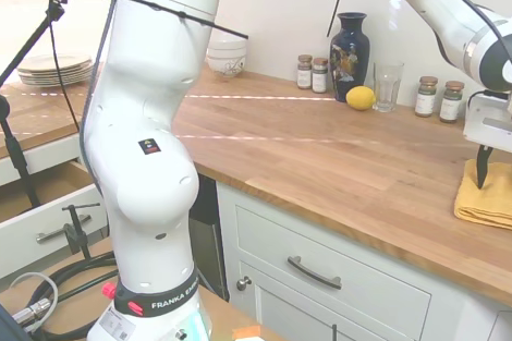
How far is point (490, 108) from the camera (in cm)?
73.4
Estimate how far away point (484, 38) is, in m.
0.611
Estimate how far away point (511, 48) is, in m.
0.586
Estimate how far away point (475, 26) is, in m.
0.641
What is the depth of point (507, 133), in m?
0.736
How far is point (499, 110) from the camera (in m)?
0.726
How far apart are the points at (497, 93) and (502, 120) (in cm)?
4.7
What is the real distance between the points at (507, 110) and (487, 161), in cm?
10.7
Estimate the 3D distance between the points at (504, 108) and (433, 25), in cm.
18.7
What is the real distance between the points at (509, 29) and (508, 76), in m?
0.063
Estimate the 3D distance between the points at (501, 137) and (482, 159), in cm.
6.1
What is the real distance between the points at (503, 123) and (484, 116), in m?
0.035
